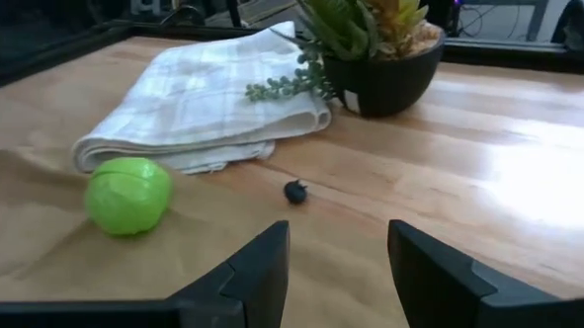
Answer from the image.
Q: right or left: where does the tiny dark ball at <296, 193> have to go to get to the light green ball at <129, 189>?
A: left
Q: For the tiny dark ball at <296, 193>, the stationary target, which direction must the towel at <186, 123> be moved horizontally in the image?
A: right
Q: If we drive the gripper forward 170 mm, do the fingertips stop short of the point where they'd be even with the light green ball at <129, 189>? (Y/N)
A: N
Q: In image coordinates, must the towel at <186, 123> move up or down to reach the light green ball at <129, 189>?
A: down
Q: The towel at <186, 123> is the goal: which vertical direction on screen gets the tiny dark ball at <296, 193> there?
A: up
